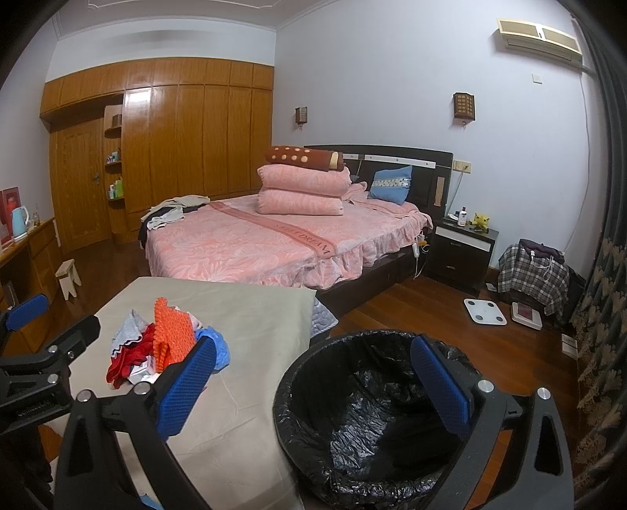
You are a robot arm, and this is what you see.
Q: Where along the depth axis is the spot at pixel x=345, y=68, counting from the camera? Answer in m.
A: approximately 2.10m
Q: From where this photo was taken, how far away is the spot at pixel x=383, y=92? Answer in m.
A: approximately 1.93m
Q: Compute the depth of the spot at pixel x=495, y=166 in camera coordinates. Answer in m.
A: approximately 1.40m
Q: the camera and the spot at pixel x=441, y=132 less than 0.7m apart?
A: nope
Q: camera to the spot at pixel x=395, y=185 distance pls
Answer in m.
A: approximately 1.90m
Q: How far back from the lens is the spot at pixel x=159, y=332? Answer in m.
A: approximately 0.32m
